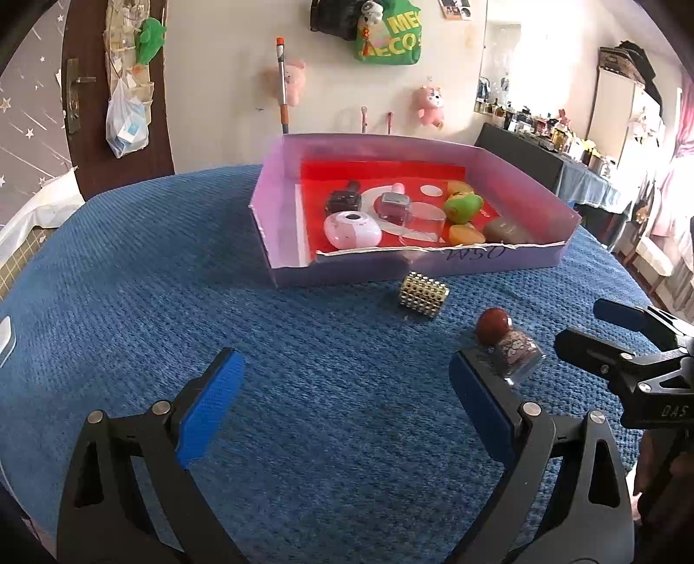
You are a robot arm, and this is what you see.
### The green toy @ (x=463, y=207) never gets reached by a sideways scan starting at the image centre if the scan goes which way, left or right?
Left

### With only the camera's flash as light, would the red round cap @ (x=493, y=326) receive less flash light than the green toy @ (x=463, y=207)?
No

